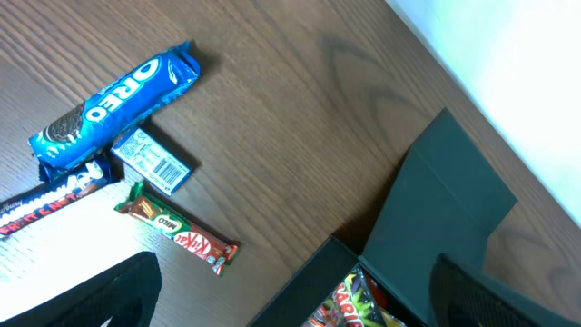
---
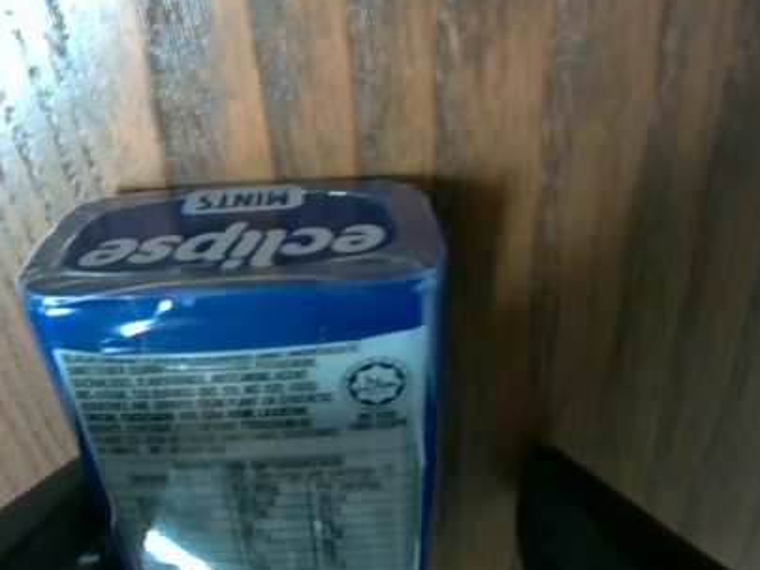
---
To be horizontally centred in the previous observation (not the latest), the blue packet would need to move right.
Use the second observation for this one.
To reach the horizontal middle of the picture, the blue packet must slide right.
